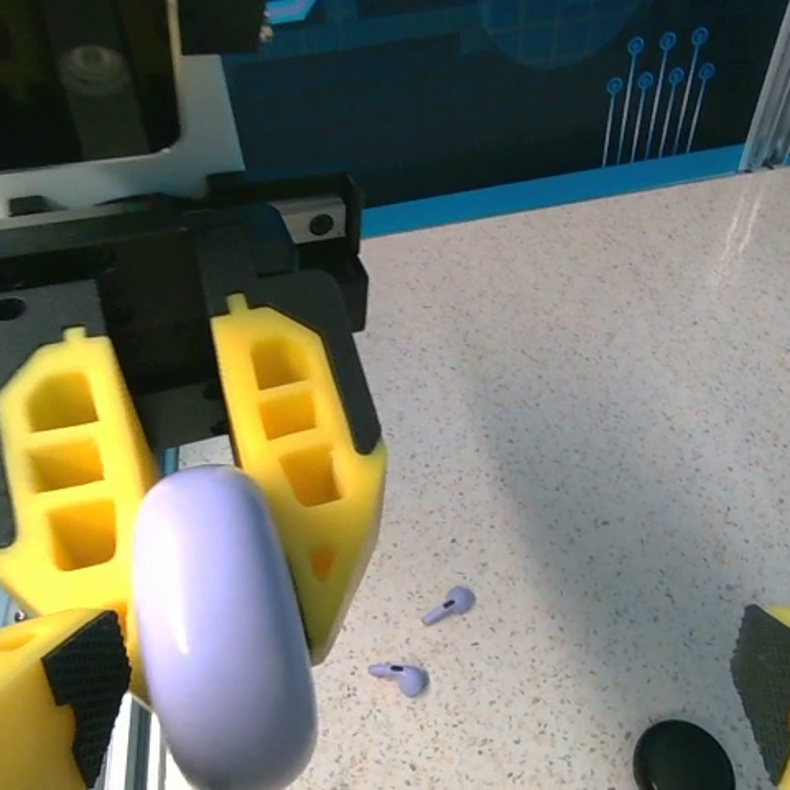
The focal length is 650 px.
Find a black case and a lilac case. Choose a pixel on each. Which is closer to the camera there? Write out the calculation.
Black case: pixel (685, 759), depth ≈ 32.8 cm
Lilac case: pixel (219, 650), depth ≈ 8.0 cm
Depths: 8.0 < 32.8
Closer: lilac case
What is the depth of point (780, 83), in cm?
73.9
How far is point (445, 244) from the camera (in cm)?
68.3
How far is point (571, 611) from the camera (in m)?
0.403
